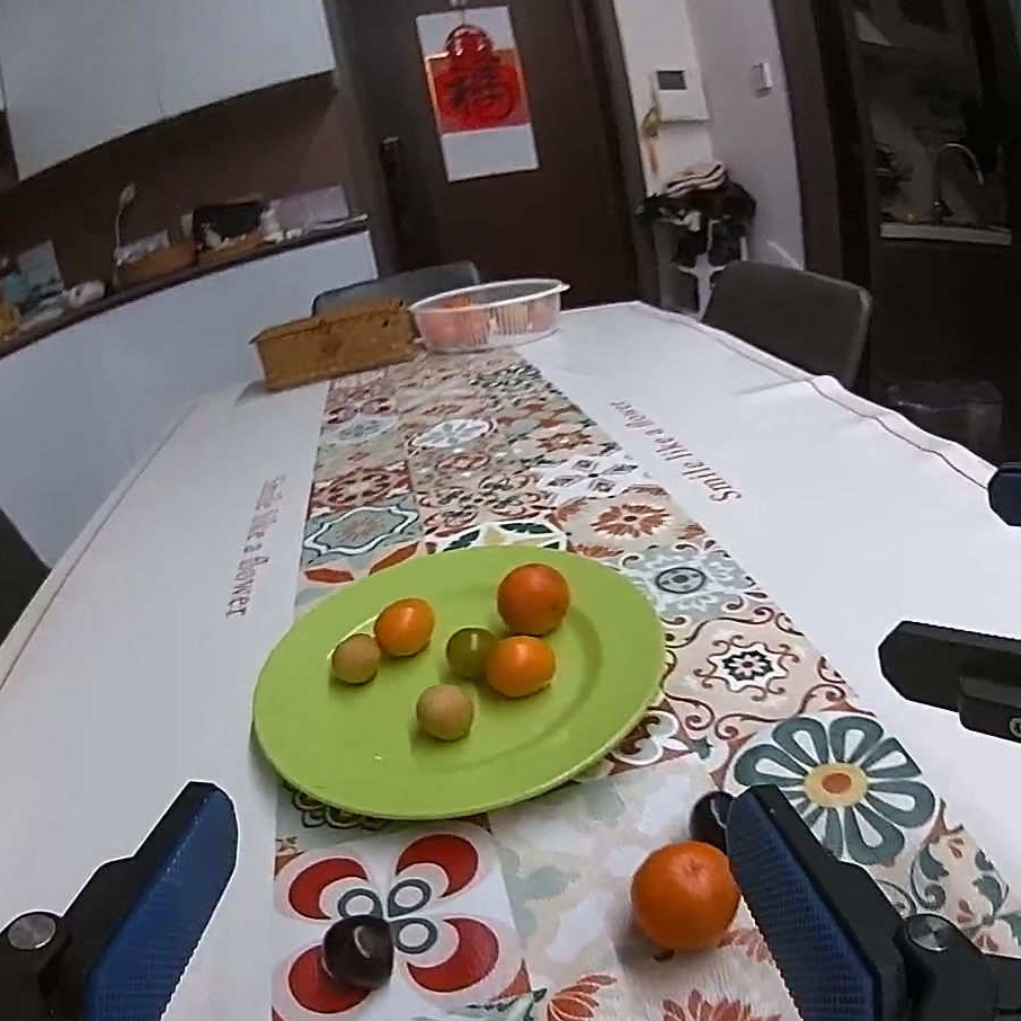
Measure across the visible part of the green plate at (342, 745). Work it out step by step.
Actual size ≈ 21.3 cm
Edge pixels: (254, 717), (663, 649)
Apparent size = √((663 − 254)² + (717 − 649)²) = 415 px
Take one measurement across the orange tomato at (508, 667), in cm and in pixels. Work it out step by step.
Actual size ≈ 3.5 cm
Edge pixels: (484, 667), (555, 667)
Apparent size = 555 − 484 = 71 px
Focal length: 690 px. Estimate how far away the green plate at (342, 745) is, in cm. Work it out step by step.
Depth = focal length × actual size ÷ apparent size = 690 × 21.3 ÷ 415 = 35.4 cm
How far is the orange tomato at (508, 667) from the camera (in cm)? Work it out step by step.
Depth = focal length × actual size ÷ apparent size = 690 × 3.5 ÷ 71 = 34.0 cm
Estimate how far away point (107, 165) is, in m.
1.697
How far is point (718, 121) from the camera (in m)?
1.861
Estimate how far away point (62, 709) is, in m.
0.420
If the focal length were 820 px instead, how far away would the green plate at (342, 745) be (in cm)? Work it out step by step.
Depth = focal length × actual size ÷ apparent size = 820 × 21.3 ÷ 415 = 42.1 cm
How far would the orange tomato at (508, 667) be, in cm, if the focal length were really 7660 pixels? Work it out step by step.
Depth = focal length × actual size ÷ apparent size = 7660 × 3.5 ÷ 71 = 377.6 cm
